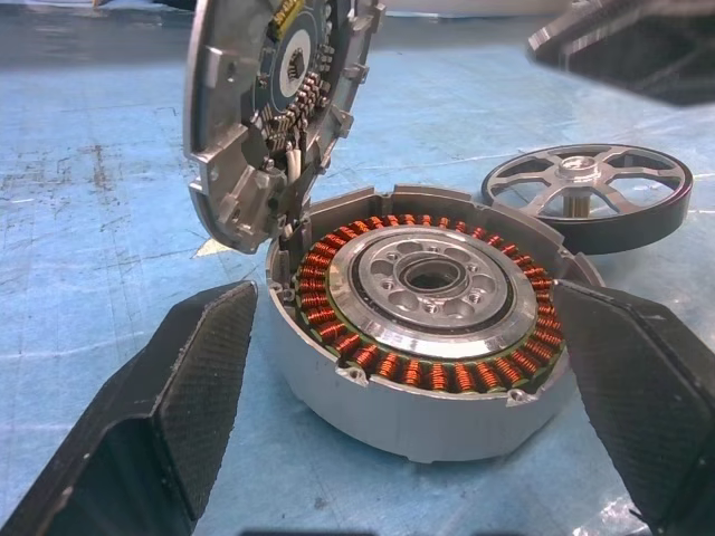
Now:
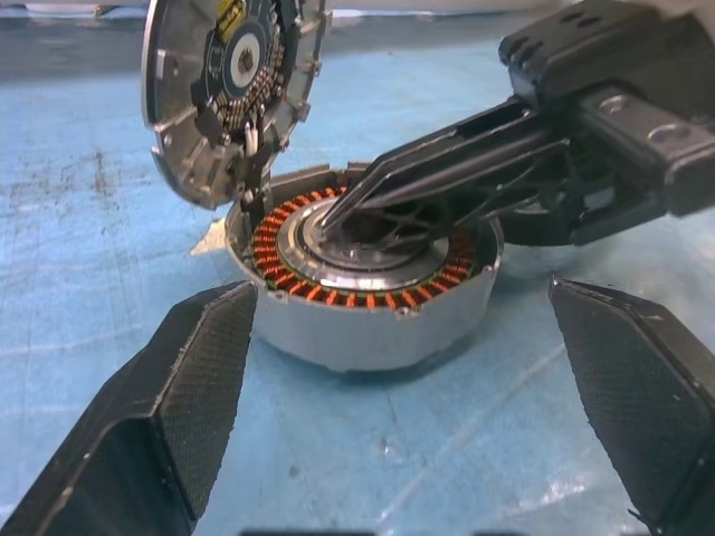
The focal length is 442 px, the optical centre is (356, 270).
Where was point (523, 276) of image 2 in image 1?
hidden
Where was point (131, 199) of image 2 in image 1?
[133, 194]
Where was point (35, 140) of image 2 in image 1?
[29, 129]
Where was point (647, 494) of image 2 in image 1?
on the gripper
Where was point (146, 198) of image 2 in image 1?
[150, 194]
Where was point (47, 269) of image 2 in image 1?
[41, 269]
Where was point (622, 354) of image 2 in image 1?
on the gripper
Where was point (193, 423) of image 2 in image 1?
on the gripper
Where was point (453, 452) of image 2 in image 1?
out of view
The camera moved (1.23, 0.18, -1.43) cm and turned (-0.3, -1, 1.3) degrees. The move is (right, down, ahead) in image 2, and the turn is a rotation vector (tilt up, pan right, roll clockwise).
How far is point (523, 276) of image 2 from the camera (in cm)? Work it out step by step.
In image 1: hidden, so can't triangulate
Depth by eye ≈ 18.2 cm
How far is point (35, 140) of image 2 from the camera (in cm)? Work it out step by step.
In image 1: (29, 129)
Lens distortion: small
With the camera's turn undone = (29, 129) rotated by (0.3, 1, -1.3) degrees = (37, 136)
Shift in y = 136 - 140 = -4 px, too small to triangulate
Depth by eye ≈ 28.5 cm
